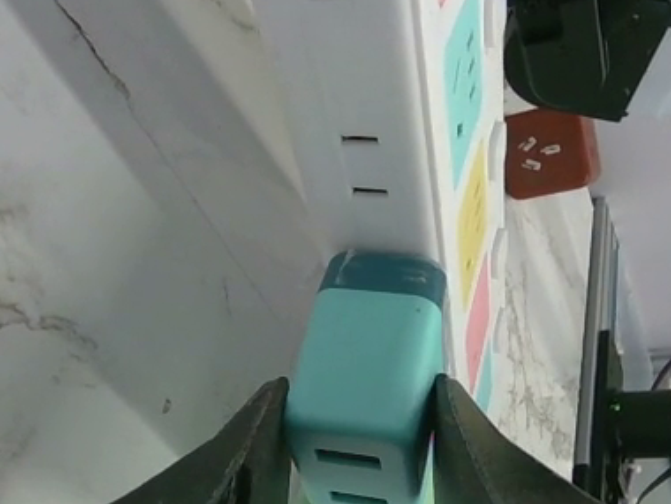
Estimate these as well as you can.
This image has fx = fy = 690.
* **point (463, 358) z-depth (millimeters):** 179
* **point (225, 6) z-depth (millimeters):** 232
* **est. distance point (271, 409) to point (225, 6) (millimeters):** 158
